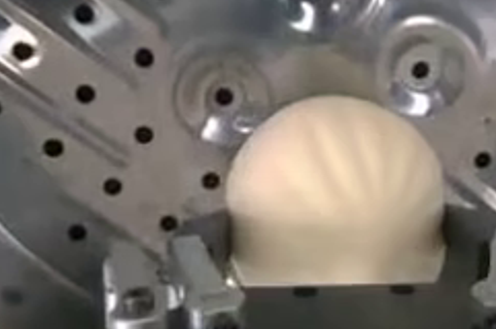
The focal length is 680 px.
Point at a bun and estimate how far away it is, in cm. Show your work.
Location: (334, 190)
Endpoints: (225, 191), (445, 191)
Size in the image = 445 − 225 = 220 px
Actual size ≈ 7.6 cm
Distance = focal length × actual size / size in the image = 680 × 7.6 / 220 = 23.5 cm
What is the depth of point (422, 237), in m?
0.228
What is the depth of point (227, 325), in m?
0.151
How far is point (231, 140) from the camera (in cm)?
24.7
